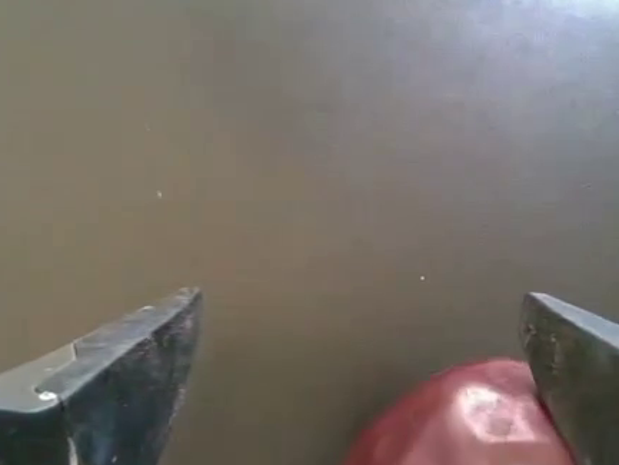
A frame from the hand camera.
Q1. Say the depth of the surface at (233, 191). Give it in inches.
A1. 6.2 inches

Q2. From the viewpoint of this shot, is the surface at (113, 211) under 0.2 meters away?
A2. yep

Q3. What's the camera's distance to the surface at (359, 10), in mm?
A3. 183 millimeters

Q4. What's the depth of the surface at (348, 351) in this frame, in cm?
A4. 14.6 centimeters

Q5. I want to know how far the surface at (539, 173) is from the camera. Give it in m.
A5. 0.169 meters

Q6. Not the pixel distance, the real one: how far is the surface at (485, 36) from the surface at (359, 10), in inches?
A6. 2.0 inches

